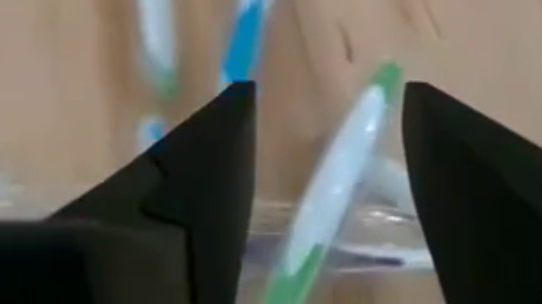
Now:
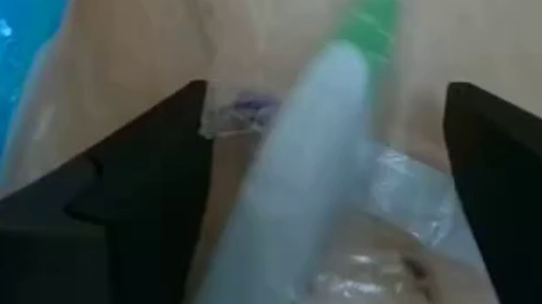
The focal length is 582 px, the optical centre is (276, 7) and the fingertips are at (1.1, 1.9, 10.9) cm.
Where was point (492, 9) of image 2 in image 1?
[476, 95]
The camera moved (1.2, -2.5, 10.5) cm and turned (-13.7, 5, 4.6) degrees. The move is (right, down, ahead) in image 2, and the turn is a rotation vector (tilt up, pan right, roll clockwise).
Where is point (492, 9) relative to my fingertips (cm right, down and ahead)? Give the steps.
In image 1: (476, 95)
Lens distortion: small
Without the rotation = (476, 95) rotated by (13.7, -5, -4.6) degrees = (421, -59)
Parallax in x = 421 - 492 = -71 px
Pixels from centre = 421 - 276 = 145 px
Depth = (focal length * move right - pixels from centre * move ahead) / parallax = (582 * 1.2 - 145 * 10.5) / (-71) = (698.4 - 1522.5) / (-71) = -824.1 / (-71) = 11.6 cm
Right of the camera = (x - centre x) * depth / focal length = (492 - 276) * 11.6 / 582 = 4.3 cm
Down from the camera = (y - centre y) * depth / focal length = (9 - 7) * 11.6 / 582 = 0.0 cm
Offset = (right, down, depth) - fingertips = (4.3, 0.0, 11.6) - (1.1, 1.9, 10.9) = (3.2, -1.9, 0.7) cm
If I closed now, would that point be between the fingertips? maybe
